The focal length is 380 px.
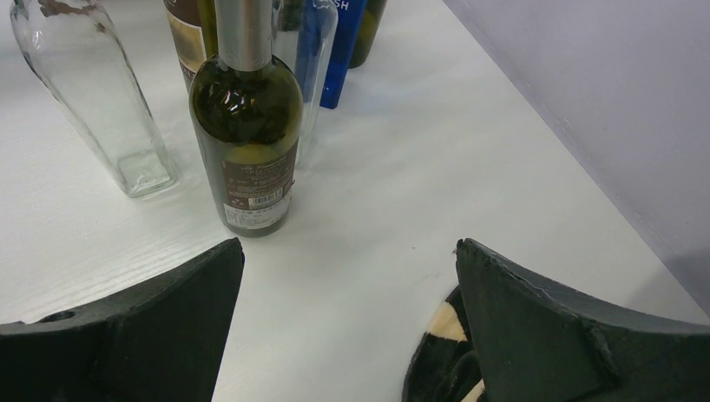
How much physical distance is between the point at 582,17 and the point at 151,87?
55.1 centimetres

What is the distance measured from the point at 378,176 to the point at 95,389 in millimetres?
411

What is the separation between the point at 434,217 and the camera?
456 millimetres

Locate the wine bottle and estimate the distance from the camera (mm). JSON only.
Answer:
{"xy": [246, 141], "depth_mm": 236}

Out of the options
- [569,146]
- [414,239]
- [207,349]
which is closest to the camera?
[207,349]

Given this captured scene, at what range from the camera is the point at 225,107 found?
22.3 centimetres

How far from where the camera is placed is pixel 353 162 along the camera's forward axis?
0.464 metres

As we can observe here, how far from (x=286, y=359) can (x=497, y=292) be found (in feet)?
0.967

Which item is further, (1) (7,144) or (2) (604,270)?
(2) (604,270)

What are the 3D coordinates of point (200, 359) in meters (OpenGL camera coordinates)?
(-0.044, -0.046, -0.106)

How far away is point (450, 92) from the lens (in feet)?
1.814

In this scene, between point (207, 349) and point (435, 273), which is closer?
point (207, 349)

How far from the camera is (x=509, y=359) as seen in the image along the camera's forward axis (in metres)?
0.100

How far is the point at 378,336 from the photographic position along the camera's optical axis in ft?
1.251

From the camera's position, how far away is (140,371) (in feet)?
0.251

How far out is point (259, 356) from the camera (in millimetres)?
349

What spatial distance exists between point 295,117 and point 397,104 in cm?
30.0

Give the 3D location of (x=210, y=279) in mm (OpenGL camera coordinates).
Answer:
(-44, -24, -115)
